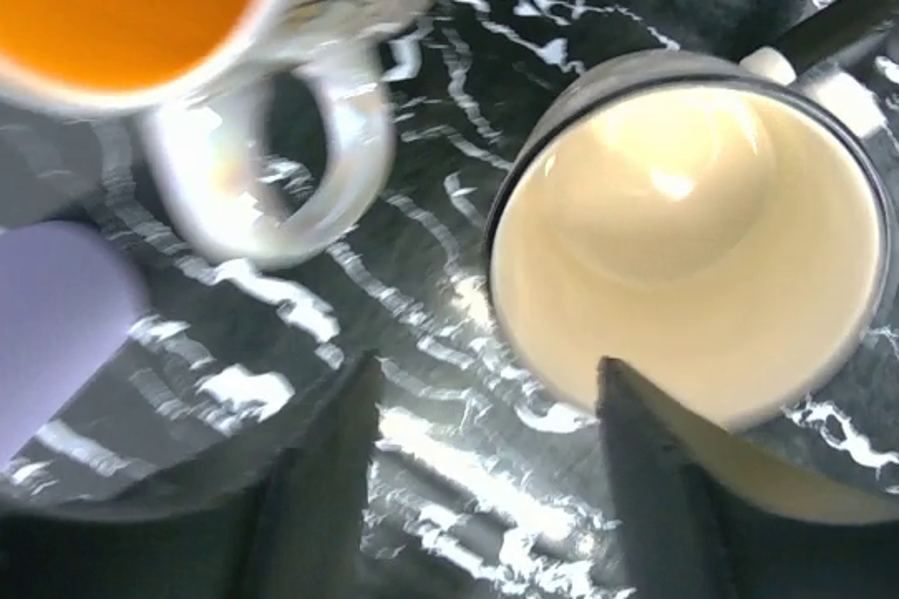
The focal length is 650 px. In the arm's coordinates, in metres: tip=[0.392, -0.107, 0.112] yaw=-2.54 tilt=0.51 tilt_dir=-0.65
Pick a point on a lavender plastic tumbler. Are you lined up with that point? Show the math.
Lavender plastic tumbler: pixel (50, 299)
Going straight down, the gripper lands at: (536, 242)
Gap right in the image ≈ -0.173 m
Gap up in the image ≈ -0.015 m
Image right, in the arm's axes = (cos(yaw), sin(yaw)) = (cos(-2.54), sin(-2.54)) = (-0.824, -0.566)
Image up, in the arm's axes = (-sin(yaw), cos(yaw)) = (0.566, -0.824)
Move = gap right * image right + gap up * image up = -0.173 * (-0.824, -0.566) + (-0.015) * (0.566, -0.824) = (0.134, 0.110) m
Goal = tip + move = (0.392, -0.107) + (0.134, 0.110) = (0.526, 0.003) m
Distance to move = sqrt(0.134^2 + 0.110^2) = 0.173 m
Lined up (within 0.02 m)? 0.173 >= 0.02, so no
